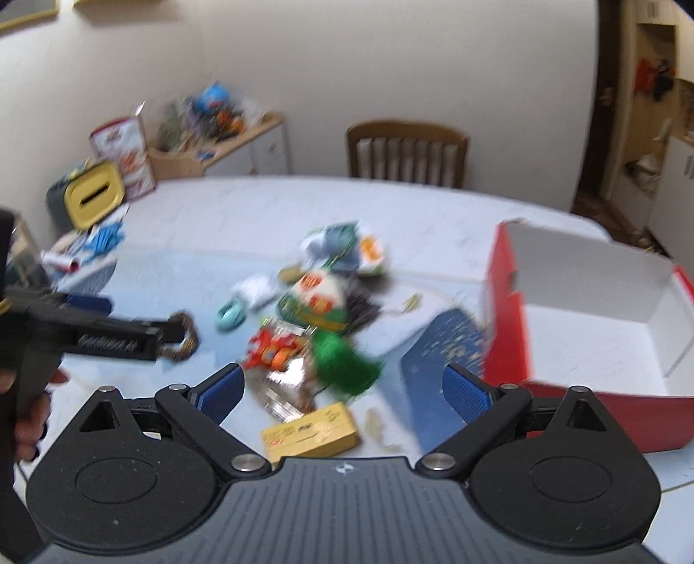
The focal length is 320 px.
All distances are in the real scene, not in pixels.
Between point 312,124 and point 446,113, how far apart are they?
54.1cm

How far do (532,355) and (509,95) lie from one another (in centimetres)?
111.8

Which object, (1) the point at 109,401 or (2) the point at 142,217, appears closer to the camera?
(1) the point at 109,401

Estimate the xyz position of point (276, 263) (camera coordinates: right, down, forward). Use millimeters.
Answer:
(-96, -38, 461)

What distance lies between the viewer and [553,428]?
6.2 cm

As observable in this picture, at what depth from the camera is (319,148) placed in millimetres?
1283

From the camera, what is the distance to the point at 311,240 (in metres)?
0.41

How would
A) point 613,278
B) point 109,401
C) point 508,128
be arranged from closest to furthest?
1. point 109,401
2. point 613,278
3. point 508,128

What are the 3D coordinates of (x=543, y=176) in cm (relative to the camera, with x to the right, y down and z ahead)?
(83.7, -47.4, 111.4)

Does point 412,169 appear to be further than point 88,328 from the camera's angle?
Yes

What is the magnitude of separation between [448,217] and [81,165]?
0.83 m

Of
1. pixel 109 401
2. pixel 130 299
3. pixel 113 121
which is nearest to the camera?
pixel 109 401

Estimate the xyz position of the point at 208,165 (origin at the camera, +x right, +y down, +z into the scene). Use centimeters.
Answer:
(-37.7, -34.9, 80.8)

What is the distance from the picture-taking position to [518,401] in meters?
0.08

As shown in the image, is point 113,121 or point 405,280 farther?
point 113,121

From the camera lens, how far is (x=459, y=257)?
45.1 centimetres

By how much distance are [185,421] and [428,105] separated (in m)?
1.29

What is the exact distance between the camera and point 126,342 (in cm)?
15.0

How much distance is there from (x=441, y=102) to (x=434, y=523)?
1305 mm

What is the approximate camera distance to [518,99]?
3.113 ft

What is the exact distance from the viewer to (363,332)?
35.4 centimetres

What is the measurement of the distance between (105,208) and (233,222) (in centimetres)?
41.5

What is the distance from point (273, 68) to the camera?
3.541 ft
